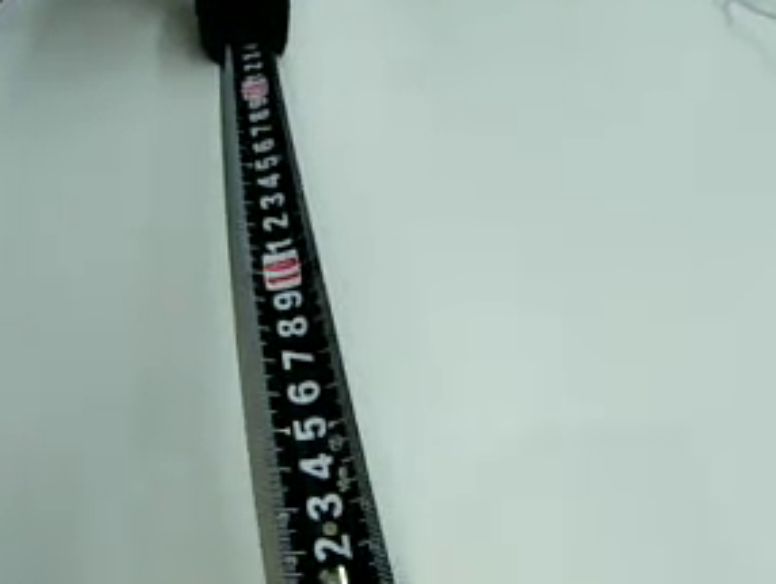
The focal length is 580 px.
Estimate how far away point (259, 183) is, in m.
0.189
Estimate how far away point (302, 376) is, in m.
0.149
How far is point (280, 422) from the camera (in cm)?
14.2
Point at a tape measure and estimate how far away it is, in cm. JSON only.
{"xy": [305, 446], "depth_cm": 13.7}
